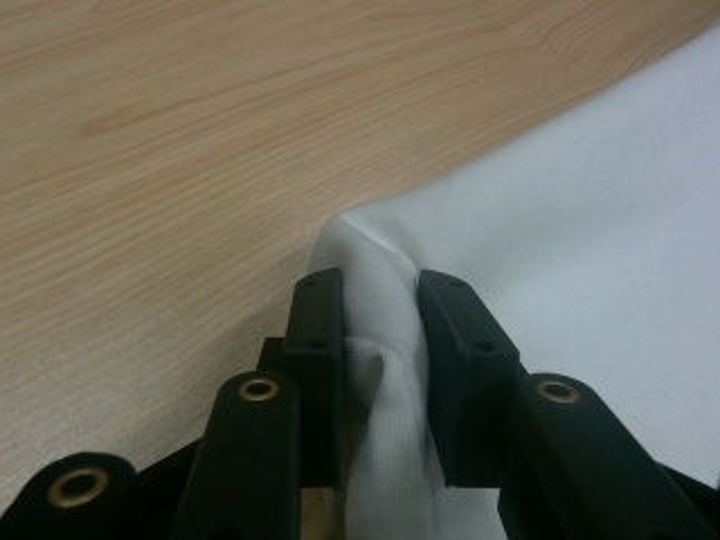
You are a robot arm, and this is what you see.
Where along the depth axis is pixel <289, 136>, counting from the camera? Use millimetres. Maybe 153 mm.
How much distance separates the camera from the white cloth near <640, 248>? Use millimetres. 139 mm from the camera.
Farther one, pixel <64, 111> or pixel <428, 79>? It would be pixel <428, 79>.
Guess how far pixel <176, 104> is from the lens. Use millimetres. The camera is 153 mm from pixel <176, 104>.
Estimate the camera's range to pixel <601, 183>. Use millimetres. Pixel <601, 183> sits about 152 mm away.
